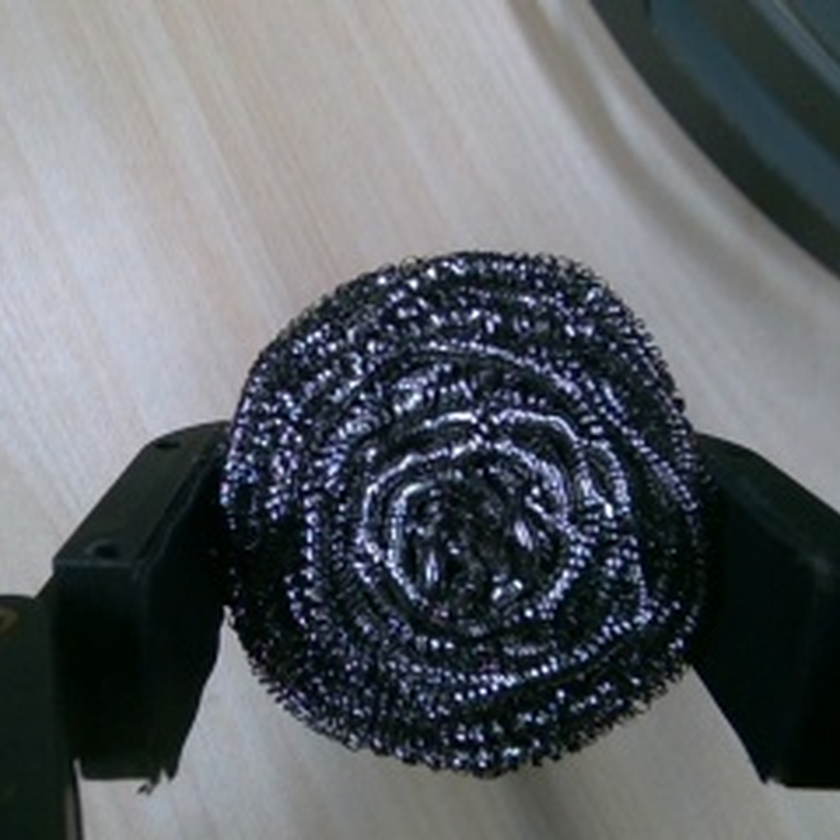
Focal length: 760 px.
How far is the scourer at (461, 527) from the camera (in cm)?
6.9
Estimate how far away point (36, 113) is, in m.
0.171
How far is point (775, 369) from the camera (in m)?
0.156
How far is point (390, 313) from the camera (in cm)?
7.0
